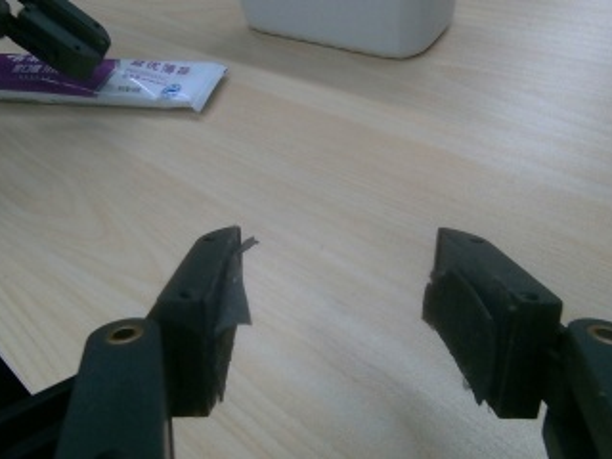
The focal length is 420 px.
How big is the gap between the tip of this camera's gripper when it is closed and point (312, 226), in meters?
0.075

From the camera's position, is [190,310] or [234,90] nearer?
[190,310]

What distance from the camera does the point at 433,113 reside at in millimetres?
222

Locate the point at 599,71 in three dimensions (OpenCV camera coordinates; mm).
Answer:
(158, -85, 225)

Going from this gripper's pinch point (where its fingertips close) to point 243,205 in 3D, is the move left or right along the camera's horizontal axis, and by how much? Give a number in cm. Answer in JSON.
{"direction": "left", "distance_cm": 3.7}

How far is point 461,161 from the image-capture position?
0.199 metres

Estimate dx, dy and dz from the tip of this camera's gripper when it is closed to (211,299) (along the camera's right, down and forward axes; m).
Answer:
(-0.024, 0.006, -0.039)

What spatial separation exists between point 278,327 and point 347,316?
0.027 metres

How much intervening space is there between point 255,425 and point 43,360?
0.304 ft

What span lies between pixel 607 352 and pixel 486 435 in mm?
80

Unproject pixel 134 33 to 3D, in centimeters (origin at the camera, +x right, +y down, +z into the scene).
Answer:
(-13.8, -15.8, 33.2)

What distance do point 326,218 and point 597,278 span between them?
107 millimetres

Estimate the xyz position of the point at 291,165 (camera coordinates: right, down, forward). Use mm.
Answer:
(-7, -33, 213)

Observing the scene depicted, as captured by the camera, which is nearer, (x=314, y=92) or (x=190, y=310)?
(x=190, y=310)

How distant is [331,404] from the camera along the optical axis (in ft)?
0.459

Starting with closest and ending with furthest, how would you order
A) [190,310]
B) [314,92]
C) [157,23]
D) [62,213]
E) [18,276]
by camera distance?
[190,310] < [18,276] < [62,213] < [314,92] < [157,23]

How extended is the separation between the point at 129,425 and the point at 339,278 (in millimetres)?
124

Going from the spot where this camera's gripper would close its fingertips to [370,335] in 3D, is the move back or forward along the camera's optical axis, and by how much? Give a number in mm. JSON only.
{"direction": "forward", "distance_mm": 40}

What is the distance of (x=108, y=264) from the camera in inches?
7.46

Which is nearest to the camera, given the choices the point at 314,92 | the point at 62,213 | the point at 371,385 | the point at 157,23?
the point at 371,385

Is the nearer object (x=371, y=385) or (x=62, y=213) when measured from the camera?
(x=371, y=385)

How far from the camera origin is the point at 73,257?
7.68 inches

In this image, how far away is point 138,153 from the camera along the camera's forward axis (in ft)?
0.773

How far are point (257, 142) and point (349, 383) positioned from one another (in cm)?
13.8

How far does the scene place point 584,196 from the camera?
0.579 ft

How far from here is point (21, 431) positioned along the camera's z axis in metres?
0.061

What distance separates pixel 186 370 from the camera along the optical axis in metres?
0.072
